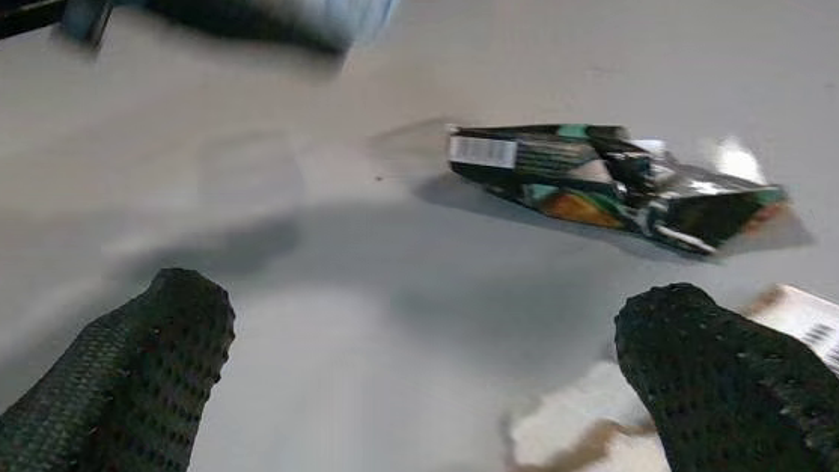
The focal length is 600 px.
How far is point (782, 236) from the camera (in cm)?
20.5
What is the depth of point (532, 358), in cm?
17.3
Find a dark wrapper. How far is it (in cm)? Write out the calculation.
Location: (586, 174)
Edge pixels: (451, 137), (766, 218)
Size in pixels = √((766 − 451)² + (218 − 137)²) = 325 px
Physical size ≈ 12.4 cm
Distance from the camera = focal length × physical size ÷ size in pixels = 600 × 12.4 ÷ 325 = 22.9 cm
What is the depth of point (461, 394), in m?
0.167
